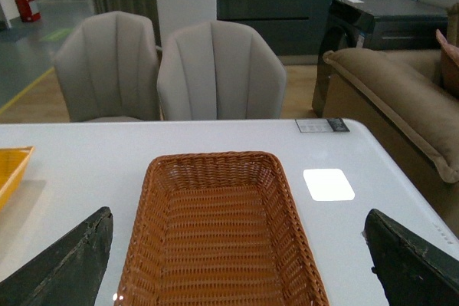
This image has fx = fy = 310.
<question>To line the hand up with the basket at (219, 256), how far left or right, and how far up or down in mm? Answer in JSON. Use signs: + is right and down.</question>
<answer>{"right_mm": 0, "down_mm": 302}</answer>
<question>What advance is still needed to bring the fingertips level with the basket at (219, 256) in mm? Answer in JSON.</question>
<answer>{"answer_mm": 241}</answer>
